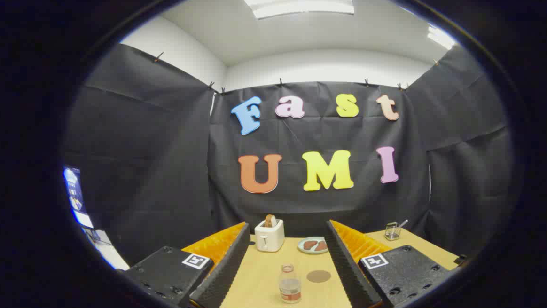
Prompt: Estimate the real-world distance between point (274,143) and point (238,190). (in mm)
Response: I'd say 477 mm.

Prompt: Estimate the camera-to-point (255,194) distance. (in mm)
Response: Depth: 1033 mm.

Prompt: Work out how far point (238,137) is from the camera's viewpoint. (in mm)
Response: Somewhere near 1186 mm.

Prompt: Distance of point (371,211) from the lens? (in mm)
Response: I'd say 821 mm.

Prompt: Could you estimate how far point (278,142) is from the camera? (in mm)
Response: 1095 mm.

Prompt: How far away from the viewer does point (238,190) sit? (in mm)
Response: It's about 1067 mm away.

